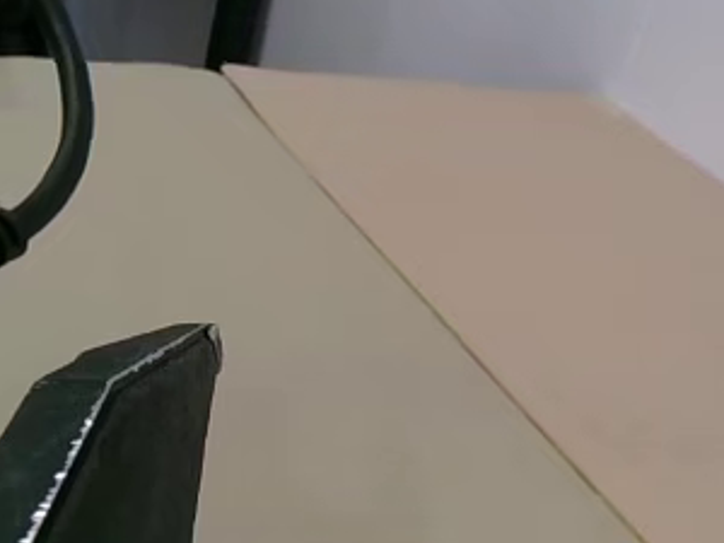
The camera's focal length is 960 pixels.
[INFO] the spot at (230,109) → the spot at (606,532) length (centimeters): 40.0
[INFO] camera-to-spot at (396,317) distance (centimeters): 48.6
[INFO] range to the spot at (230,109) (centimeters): 66.0
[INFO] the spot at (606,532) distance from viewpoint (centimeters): 38.3
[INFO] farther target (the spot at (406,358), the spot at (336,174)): spot at (336,174)
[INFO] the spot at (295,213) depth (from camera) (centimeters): 55.5
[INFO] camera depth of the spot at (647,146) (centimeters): 86.2
